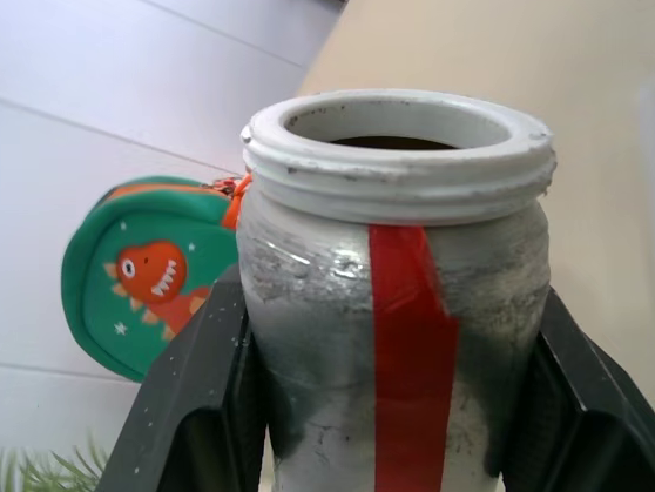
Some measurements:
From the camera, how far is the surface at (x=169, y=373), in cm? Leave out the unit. 6.4
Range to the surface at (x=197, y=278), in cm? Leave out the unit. 43.9
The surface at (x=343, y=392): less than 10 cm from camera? yes
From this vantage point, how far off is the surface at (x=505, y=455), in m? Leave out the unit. 0.073
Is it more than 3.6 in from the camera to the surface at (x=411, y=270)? no
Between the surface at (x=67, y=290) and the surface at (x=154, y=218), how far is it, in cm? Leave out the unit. 12.7
